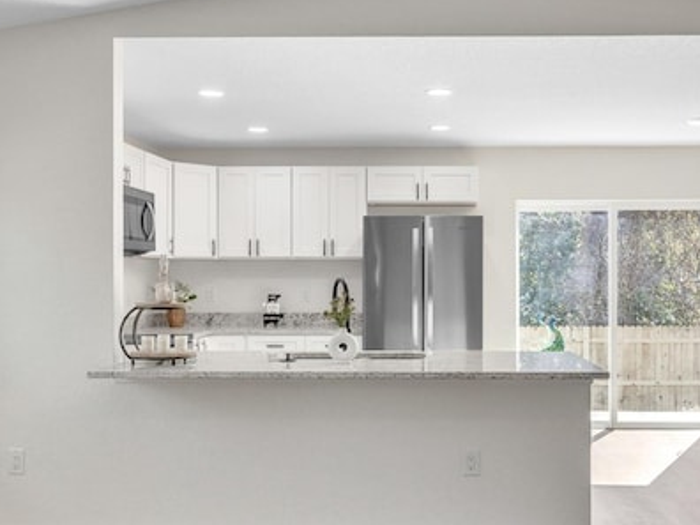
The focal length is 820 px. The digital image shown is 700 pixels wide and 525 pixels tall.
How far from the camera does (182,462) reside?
12.3 ft

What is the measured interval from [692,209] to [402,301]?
8.78ft

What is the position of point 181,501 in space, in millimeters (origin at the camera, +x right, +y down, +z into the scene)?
(-751, 1069, 3738)

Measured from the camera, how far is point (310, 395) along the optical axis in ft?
12.2

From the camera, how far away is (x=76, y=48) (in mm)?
3841

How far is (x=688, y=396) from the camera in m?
6.68

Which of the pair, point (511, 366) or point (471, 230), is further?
point (471, 230)

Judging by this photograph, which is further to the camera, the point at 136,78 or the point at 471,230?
the point at 471,230

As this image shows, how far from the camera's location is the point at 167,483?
3746mm

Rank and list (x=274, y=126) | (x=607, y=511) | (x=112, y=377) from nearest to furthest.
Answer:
(x=112, y=377)
(x=607, y=511)
(x=274, y=126)

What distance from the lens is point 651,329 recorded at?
6.72 meters

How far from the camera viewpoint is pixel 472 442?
3.63m

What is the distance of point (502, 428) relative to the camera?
3617 mm

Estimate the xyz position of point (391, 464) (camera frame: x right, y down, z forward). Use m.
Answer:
(0.19, 0.90, 3.66)

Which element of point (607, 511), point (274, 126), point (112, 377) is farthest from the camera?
point (274, 126)

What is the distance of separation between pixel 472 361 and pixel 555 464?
598mm

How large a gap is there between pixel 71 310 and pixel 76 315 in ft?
0.11

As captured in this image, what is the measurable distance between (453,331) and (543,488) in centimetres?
251

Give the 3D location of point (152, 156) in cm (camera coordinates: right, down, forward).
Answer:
(-137, -74, 591)

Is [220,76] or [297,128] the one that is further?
[297,128]

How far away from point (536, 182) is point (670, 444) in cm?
232

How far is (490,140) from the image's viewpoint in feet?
20.6

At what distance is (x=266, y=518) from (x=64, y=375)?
3.62 ft
